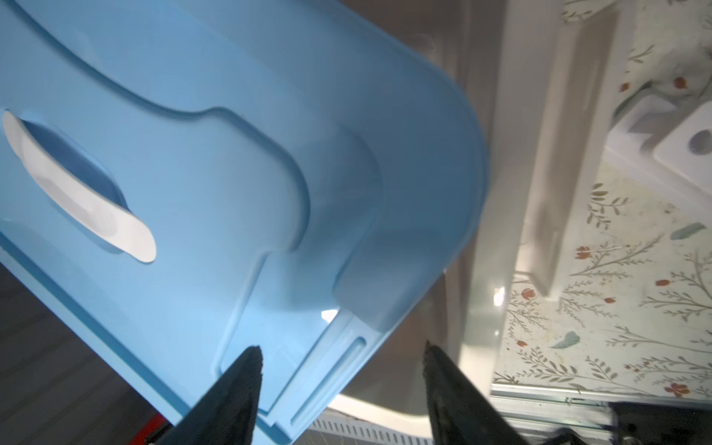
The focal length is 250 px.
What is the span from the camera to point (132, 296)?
0.436 feet

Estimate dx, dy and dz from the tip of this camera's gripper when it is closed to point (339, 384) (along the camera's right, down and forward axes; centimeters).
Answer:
(0.0, 1.2, 0.5)

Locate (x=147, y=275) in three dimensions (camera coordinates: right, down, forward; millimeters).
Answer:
(-97, 27, 123)

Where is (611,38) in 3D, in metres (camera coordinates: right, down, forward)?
(0.192, -0.119, 0.178)

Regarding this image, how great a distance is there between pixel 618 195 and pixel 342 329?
0.836 feet

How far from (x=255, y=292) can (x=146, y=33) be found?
0.311ft

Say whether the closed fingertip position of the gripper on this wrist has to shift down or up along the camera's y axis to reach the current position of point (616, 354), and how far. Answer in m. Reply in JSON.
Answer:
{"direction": "down", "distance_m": 0.072}

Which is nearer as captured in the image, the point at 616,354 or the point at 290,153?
the point at 290,153

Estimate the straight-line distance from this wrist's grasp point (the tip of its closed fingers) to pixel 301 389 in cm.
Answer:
2.7

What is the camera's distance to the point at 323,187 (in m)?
0.081

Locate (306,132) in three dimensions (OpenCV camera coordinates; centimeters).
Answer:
(-1.1, -2.4, 7.5)

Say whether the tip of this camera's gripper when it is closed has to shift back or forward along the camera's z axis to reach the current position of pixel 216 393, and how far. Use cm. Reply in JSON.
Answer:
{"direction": "back", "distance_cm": 2.6}

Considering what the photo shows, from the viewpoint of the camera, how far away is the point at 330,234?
0.087 metres

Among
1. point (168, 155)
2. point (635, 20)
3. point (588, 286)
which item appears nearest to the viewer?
point (168, 155)

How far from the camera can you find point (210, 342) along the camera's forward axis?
0.119 meters

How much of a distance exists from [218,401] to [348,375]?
0.050 m

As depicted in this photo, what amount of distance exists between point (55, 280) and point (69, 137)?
9.9cm

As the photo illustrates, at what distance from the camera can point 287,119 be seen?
7.6 cm

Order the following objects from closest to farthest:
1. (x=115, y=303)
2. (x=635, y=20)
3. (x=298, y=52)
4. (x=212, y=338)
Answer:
(x=298, y=52), (x=212, y=338), (x=115, y=303), (x=635, y=20)

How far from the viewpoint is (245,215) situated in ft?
0.314

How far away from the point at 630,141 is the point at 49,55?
0.349 metres

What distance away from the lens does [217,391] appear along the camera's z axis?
0.069m

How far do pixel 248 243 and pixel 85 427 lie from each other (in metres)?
0.698

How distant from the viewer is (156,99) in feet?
0.296

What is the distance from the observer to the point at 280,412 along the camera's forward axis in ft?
0.373

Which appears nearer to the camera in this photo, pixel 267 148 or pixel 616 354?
pixel 267 148
